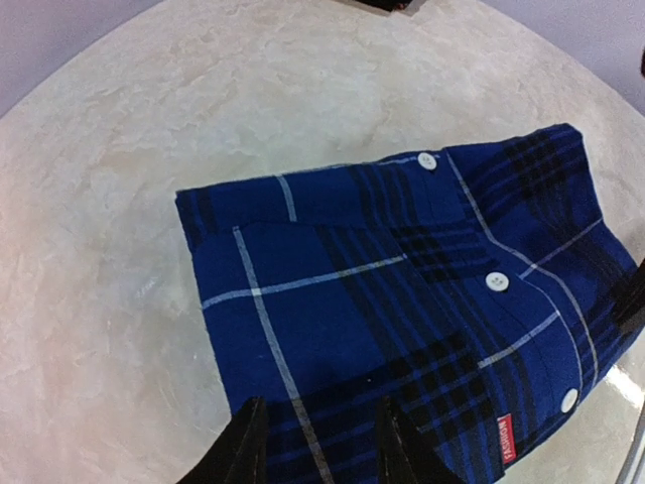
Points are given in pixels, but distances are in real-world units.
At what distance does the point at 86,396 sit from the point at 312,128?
0.848ft

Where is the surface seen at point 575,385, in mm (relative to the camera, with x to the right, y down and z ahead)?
(125, 73, 124)

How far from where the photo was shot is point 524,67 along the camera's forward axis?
34.7 centimetres

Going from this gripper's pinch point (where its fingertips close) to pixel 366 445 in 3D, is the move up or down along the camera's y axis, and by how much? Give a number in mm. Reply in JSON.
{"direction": "down", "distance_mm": 21}

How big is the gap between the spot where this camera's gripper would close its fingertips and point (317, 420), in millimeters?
20

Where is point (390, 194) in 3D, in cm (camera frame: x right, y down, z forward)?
(3.8, -2.3, 18.2)

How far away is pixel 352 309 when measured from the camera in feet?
0.447

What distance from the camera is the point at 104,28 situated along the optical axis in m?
0.327

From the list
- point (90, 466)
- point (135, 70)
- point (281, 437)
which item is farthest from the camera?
point (135, 70)

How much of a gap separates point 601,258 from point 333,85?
25.7 centimetres

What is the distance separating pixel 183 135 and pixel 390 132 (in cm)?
17.0

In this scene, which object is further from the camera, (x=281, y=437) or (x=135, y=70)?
(x=135, y=70)

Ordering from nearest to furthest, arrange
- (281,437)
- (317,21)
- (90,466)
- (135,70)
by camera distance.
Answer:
1. (281,437)
2. (90,466)
3. (135,70)
4. (317,21)

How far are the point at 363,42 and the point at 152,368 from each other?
0.356 m

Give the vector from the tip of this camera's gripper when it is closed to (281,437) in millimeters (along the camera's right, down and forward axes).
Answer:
(-14, 17, 12)

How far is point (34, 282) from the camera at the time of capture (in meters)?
0.196

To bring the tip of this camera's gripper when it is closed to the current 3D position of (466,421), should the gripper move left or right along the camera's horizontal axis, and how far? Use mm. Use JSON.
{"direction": "right", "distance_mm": 56}

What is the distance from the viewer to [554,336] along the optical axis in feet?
0.432

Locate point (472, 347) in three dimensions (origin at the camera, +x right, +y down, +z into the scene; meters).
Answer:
(0.063, 0.046, 0.127)

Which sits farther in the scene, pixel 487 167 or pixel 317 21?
pixel 317 21

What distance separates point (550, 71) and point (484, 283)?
0.391 m

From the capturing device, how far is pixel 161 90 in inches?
11.01

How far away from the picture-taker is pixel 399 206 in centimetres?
18.2

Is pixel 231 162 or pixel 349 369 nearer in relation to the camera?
pixel 349 369

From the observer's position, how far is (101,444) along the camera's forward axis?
157 millimetres

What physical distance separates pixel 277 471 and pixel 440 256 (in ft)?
0.405

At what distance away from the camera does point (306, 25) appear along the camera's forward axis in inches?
13.21
